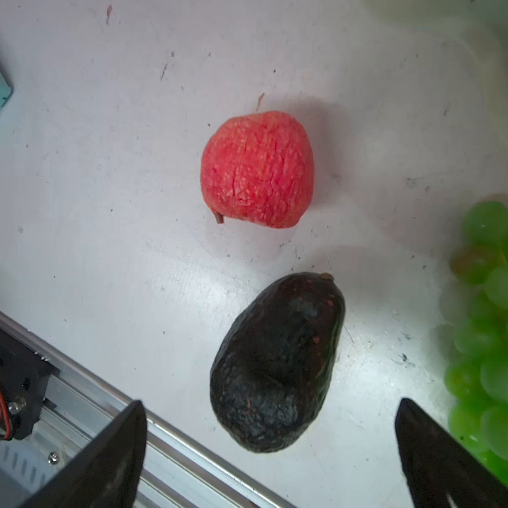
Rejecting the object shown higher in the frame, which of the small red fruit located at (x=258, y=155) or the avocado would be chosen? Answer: The avocado.
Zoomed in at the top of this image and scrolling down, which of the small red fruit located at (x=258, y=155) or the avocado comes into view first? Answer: The small red fruit.
